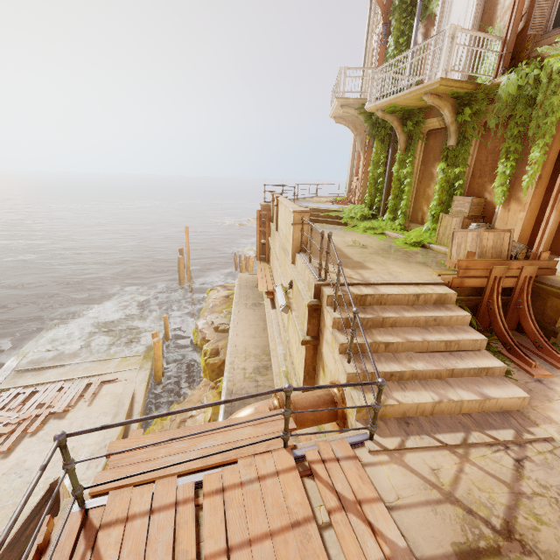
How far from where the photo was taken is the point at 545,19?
22.4 feet

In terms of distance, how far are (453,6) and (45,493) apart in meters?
17.6

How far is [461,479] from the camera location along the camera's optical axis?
3270 millimetres

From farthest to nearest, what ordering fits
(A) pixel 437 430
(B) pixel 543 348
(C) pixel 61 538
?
(B) pixel 543 348 → (A) pixel 437 430 → (C) pixel 61 538

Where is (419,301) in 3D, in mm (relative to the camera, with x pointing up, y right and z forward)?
(-430, 2802, 5621)

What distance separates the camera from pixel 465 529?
2.80 meters

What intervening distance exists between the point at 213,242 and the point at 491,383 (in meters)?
43.8

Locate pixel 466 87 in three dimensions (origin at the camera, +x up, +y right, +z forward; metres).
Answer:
(5.21, 5.04, 7.56)

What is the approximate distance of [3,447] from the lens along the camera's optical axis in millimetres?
8992

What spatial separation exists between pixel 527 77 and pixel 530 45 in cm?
145

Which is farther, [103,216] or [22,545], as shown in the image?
[103,216]

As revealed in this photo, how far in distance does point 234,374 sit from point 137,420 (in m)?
7.39

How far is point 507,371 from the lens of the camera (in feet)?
16.0

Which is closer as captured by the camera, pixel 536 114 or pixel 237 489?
pixel 237 489

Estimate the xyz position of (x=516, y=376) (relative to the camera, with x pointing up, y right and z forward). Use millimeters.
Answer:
(-1723, 4217, 4988)

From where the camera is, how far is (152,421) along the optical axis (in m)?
12.1

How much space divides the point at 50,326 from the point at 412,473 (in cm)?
2210

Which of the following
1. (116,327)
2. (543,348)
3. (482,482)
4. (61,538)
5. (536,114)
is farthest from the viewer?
(116,327)

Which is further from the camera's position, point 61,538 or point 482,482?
point 482,482

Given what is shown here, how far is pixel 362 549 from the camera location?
2.58 meters

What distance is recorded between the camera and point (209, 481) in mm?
3109

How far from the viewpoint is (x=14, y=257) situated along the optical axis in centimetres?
3438

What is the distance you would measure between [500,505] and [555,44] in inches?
388
